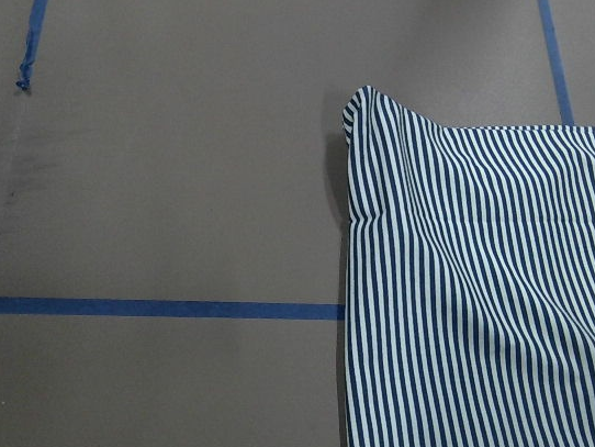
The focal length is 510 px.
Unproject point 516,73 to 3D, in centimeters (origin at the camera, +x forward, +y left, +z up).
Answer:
(39.8, -17.1, 11.8)

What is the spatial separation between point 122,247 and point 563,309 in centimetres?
28.5

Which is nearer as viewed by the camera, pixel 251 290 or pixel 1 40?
pixel 251 290

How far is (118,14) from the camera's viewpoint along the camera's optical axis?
0.388 m

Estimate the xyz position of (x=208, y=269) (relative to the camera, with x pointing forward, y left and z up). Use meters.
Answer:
(0.322, 0.056, -0.029)

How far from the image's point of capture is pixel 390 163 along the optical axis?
0.335 meters

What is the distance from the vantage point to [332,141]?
0.366m

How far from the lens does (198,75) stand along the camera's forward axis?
1.229 feet

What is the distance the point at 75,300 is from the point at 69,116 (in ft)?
0.422

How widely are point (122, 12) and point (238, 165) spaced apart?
6.04 inches

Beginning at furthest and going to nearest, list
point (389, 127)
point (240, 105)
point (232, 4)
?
point (232, 4), point (240, 105), point (389, 127)

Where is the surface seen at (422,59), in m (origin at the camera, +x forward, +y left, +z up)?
(0.396, -0.096, 0.126)

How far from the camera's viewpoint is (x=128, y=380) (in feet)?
0.968

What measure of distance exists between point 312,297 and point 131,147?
15.8 centimetres

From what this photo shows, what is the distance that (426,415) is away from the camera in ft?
0.971

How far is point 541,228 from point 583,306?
0.188 feet

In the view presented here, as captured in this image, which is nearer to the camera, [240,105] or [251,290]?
[251,290]

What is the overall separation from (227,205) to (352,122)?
3.96 inches

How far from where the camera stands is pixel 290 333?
311 mm

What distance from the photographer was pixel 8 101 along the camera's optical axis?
35.5 cm

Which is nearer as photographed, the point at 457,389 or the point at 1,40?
the point at 457,389

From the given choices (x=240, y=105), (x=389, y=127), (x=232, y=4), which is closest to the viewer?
(x=389, y=127)

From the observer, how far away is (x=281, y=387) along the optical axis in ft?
0.982
